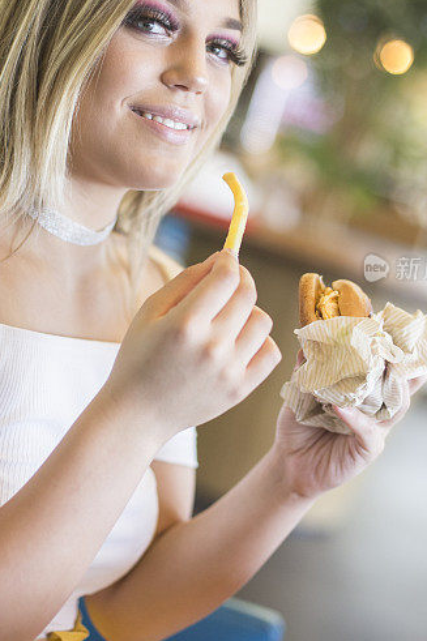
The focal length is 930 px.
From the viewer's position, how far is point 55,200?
0.84 meters

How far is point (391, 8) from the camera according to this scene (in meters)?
2.52

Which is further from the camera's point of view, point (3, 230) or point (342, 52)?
point (342, 52)

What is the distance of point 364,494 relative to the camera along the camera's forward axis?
3.42 metres

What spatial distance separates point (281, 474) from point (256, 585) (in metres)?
1.55

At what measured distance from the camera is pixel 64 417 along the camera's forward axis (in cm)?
82

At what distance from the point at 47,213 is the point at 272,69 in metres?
5.52

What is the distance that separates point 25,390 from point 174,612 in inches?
14.2

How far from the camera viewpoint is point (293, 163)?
403 centimetres

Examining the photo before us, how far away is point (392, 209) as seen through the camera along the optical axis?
3.67m

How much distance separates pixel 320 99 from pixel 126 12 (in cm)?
244

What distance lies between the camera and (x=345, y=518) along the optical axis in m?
2.98

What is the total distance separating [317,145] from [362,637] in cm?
135

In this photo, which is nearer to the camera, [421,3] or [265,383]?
[265,383]

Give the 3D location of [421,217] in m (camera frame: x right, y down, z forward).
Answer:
(0.81, -0.40, 3.62)

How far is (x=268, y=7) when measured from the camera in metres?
5.09

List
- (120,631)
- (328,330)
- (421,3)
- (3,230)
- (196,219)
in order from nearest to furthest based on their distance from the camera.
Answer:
(328,330), (3,230), (120,631), (196,219), (421,3)

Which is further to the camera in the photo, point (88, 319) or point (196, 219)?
point (196, 219)

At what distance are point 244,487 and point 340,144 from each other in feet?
6.90

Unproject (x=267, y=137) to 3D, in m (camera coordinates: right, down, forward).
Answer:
(0.36, -1.22, 6.16)

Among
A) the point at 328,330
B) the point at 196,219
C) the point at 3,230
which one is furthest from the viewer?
the point at 196,219

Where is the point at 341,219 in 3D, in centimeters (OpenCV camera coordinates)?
(41, -32, 293)

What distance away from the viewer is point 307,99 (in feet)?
21.0
